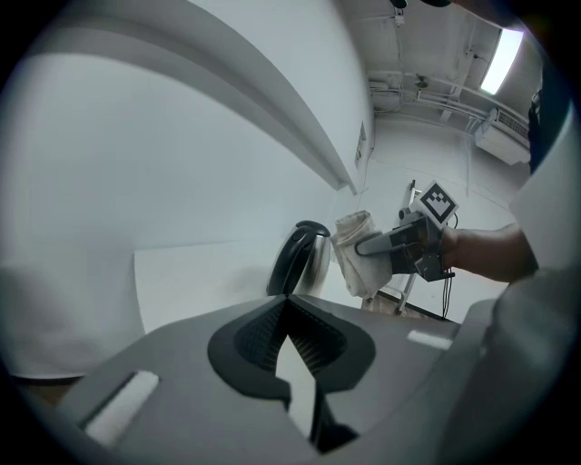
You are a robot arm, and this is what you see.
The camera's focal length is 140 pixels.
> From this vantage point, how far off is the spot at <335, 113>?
0.67 m
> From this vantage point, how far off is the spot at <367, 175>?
1.87 m
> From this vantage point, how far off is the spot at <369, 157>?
1.83 m
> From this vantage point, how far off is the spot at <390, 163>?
1.68 m
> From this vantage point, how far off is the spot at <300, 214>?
1.04 m
